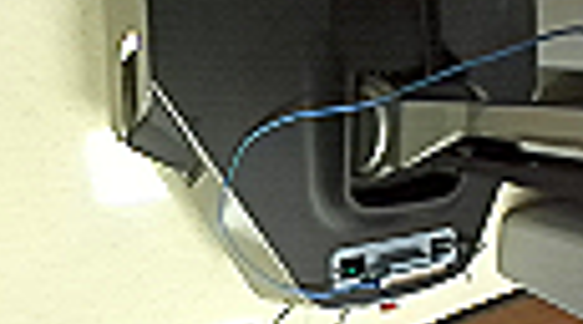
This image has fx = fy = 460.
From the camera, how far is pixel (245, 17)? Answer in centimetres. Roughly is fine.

52 cm

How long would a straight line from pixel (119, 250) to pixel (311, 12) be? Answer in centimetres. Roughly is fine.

54 cm

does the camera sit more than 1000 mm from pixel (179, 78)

No

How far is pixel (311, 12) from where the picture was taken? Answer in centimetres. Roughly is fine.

56 cm

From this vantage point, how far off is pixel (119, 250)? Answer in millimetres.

827 mm

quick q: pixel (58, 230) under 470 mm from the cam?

No

